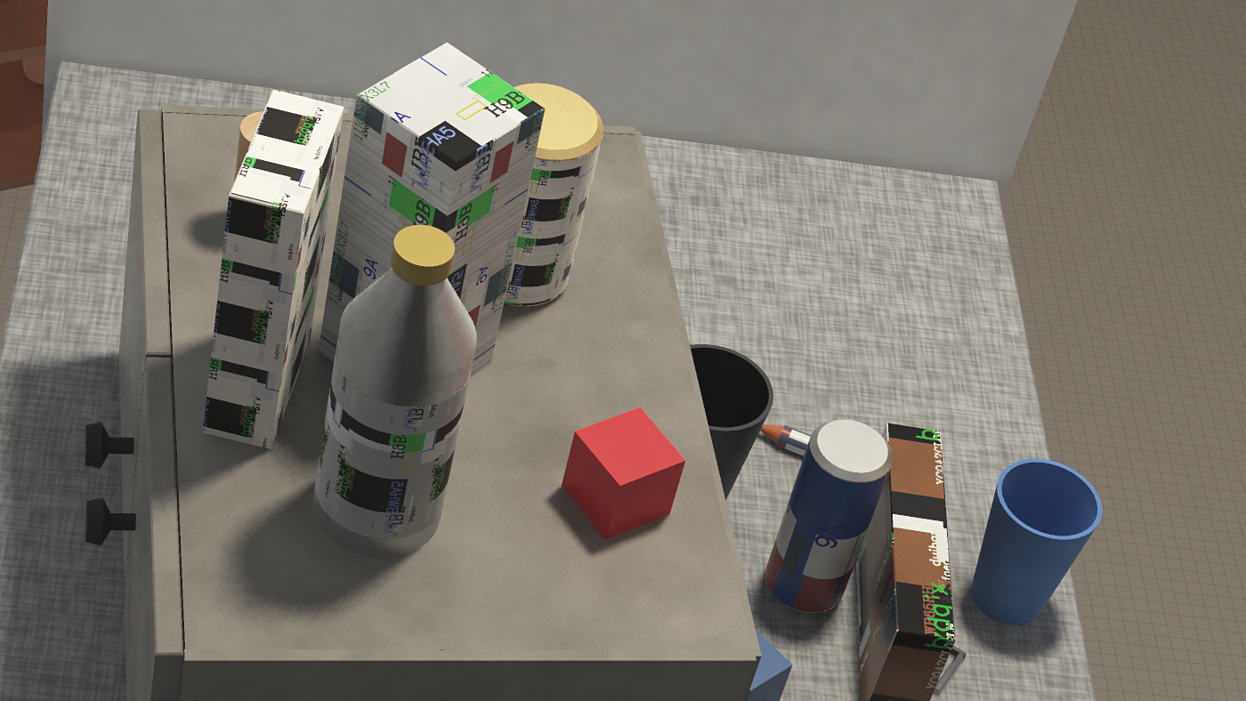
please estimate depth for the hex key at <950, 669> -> Approx. 1.72 m
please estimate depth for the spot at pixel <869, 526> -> Approx. 1.75 m
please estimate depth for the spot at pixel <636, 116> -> Approx. 2.04 m
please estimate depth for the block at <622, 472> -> Approx. 1.43 m
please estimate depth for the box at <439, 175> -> Approx. 1.38 m
